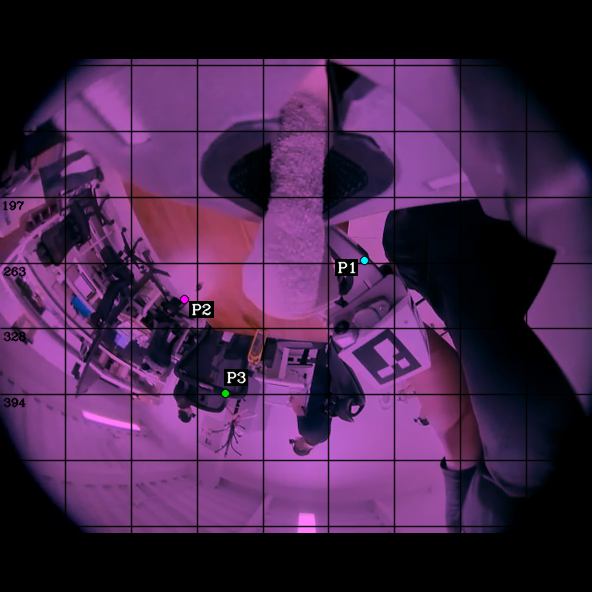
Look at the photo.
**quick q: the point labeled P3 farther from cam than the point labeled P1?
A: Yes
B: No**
A: Yes

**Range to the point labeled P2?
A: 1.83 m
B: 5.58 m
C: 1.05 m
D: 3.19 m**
A: 1.83 m

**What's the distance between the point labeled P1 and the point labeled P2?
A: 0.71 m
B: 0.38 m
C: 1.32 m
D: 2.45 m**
D: 2.45 m

